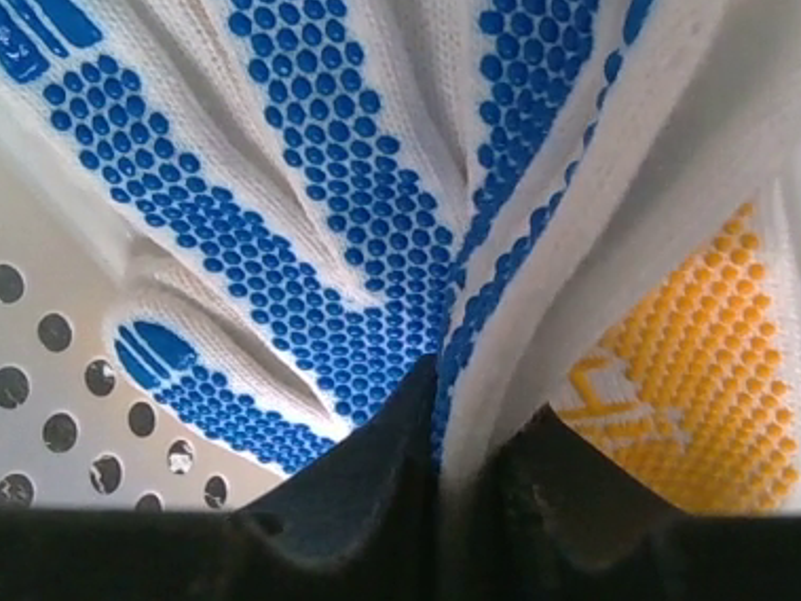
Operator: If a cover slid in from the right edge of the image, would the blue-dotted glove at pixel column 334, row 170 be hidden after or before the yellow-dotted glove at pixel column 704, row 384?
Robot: after
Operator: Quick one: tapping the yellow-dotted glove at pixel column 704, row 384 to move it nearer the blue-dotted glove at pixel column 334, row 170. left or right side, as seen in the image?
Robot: right
